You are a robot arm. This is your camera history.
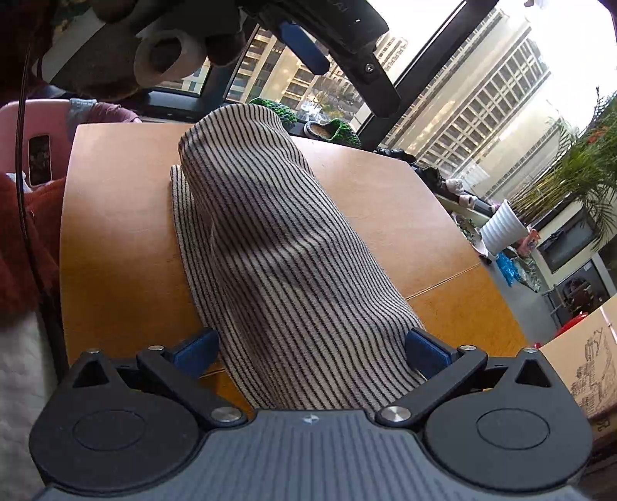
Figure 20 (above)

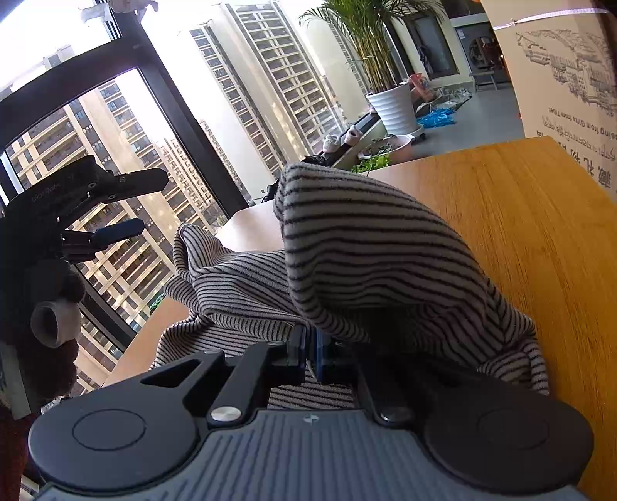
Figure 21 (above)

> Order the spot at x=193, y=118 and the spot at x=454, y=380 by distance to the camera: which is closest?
the spot at x=454, y=380
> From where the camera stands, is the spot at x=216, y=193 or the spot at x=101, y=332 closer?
the spot at x=101, y=332
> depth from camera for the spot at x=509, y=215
19.3 centimeters
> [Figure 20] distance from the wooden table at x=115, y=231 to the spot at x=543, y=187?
233.5 centimeters
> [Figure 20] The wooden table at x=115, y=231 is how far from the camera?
17.3 centimeters
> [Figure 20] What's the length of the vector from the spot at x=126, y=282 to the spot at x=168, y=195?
8.9 centimeters
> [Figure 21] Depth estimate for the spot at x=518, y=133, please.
131.9 centimeters
